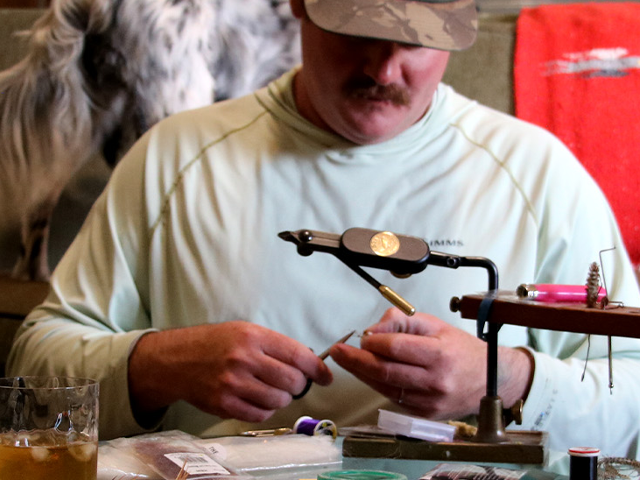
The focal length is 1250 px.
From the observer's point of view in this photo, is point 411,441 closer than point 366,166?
Yes

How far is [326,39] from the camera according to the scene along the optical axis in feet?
4.36

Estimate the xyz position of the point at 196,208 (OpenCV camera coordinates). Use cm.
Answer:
(-14, -3, 141)

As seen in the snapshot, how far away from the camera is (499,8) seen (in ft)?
11.2

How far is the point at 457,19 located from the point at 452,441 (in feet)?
1.47

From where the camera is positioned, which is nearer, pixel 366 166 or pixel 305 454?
pixel 305 454

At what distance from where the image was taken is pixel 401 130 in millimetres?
1409

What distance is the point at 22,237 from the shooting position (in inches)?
86.1

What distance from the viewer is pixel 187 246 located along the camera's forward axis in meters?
1.40

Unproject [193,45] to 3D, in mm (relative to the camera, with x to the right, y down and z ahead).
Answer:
(-216, -329, 2167)

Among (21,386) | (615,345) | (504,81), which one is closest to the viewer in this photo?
(21,386)

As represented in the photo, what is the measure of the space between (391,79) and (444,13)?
9cm

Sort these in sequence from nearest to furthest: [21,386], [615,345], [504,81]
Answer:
[21,386], [615,345], [504,81]

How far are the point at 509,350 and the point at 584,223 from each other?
11.8 inches

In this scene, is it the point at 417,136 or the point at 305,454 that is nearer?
the point at 305,454

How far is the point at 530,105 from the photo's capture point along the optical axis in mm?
2102

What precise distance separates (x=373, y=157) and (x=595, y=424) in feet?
1.36

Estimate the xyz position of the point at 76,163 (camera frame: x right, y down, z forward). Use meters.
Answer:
(-0.42, -0.13, 2.20)

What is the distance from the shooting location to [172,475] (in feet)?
3.10

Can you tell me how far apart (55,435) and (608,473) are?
0.43 meters

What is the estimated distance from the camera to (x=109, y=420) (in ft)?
4.06

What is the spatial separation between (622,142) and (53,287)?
1.02 meters

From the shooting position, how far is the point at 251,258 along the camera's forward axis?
1.38 metres
